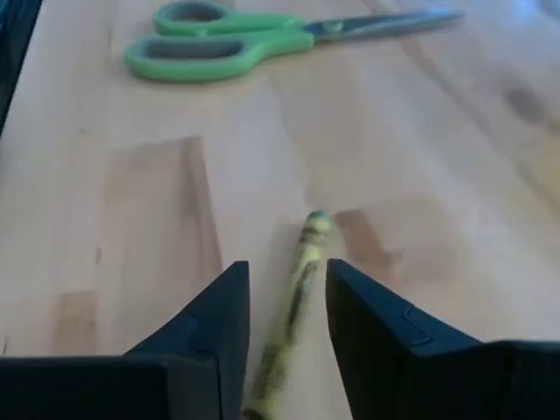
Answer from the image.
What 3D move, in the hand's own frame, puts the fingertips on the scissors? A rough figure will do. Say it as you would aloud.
Left three centimetres, up seven centimetres, forward thirteen centimetres.

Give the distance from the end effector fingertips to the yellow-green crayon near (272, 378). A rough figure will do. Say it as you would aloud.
Three centimetres.

